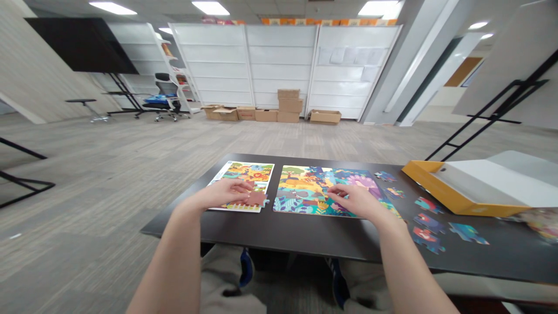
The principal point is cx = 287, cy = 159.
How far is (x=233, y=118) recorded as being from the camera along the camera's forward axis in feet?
8.865

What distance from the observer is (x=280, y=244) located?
28.0 centimetres

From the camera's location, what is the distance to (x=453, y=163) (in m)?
0.469

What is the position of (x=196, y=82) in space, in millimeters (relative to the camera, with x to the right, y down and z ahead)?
(-1732, -1933, 2559)

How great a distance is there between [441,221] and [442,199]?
0.092m

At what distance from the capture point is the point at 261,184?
0.416 m

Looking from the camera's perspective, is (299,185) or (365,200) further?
(299,185)

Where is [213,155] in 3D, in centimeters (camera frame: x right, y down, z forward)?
(-88.1, -5.6, 159.9)

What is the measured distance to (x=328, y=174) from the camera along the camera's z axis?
467mm

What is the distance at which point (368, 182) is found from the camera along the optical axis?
438mm

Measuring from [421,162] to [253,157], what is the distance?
1.406 metres

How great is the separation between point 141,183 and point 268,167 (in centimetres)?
145.3

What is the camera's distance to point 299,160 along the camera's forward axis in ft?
5.062

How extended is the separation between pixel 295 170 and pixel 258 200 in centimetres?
19.1

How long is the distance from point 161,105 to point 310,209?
341.4cm

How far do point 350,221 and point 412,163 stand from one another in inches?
14.60

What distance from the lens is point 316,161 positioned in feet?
5.065

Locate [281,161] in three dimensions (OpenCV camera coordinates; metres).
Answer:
(-0.070, 0.026, 1.541)

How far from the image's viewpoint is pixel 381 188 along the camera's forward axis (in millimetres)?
414
